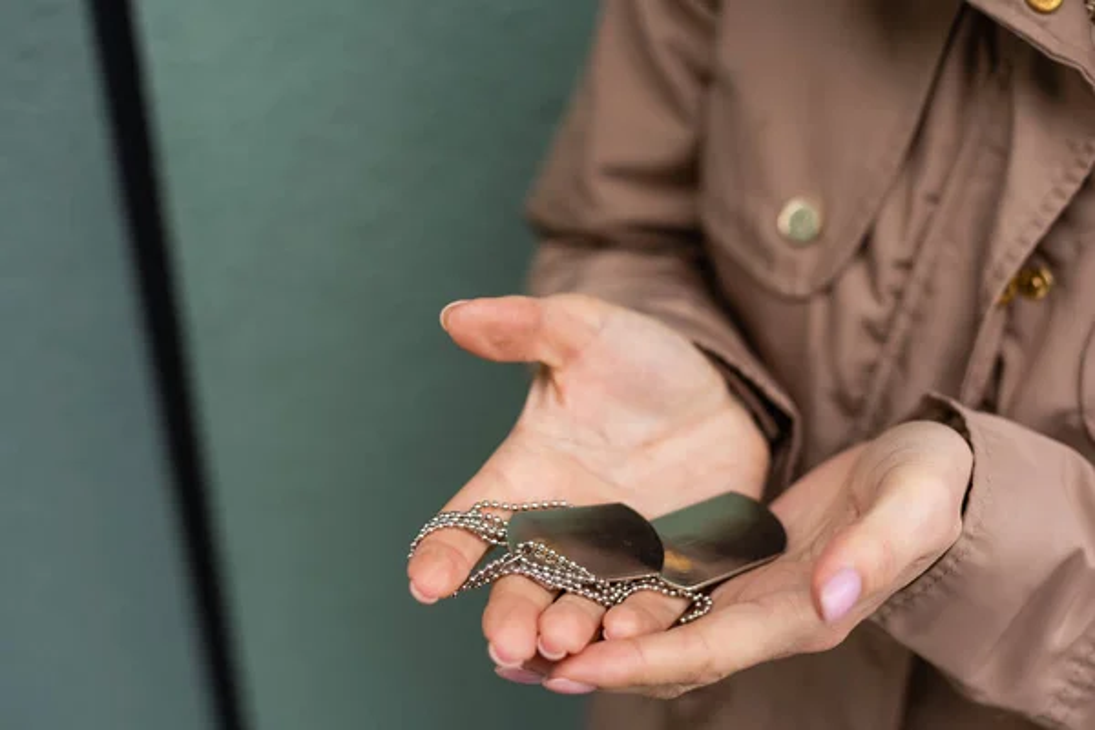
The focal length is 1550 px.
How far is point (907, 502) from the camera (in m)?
0.435
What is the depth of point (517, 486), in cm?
50.3
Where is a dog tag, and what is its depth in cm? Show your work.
Position in the image: (594, 539)
Edges: (510, 522), (661, 553)
Size in the image = √((661 − 510)² + (553 − 522)²) = 154 px
Physical size ≈ 4.8 cm
Depth = focal length × physical size / size in the image = 1550 × 4.8 / 154 = 48.3 cm
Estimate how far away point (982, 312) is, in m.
0.501
